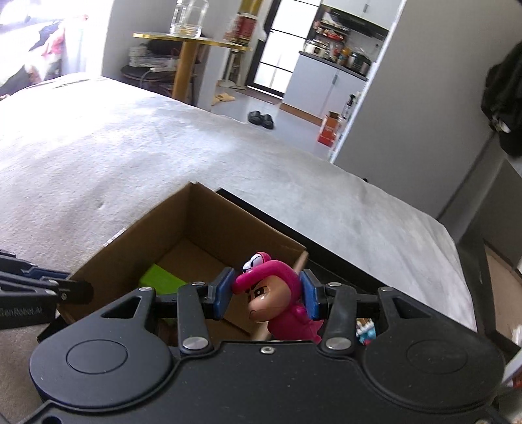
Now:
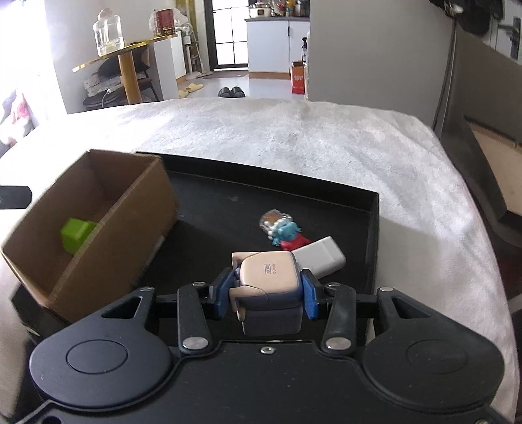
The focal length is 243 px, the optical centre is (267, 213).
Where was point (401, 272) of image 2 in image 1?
hidden
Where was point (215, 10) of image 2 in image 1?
[273, 30]
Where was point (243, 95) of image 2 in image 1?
[272, 126]
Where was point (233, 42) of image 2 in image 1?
[277, 68]
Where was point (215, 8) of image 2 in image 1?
[274, 28]
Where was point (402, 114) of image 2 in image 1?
[435, 221]
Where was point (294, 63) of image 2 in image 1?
[331, 113]
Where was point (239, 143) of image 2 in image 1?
[313, 213]
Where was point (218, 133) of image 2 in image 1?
[290, 190]
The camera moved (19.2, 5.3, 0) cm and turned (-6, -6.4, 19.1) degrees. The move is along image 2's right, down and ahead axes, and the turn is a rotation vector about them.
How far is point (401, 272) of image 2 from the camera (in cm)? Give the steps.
Same point in image 1: hidden, so can't triangulate
Estimated depth ≈ 24.4 cm
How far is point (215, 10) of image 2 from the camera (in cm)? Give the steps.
Same point in image 1: (273, 30)
Lens distortion: too large to triangulate
Estimated depth ≈ 237.7 cm
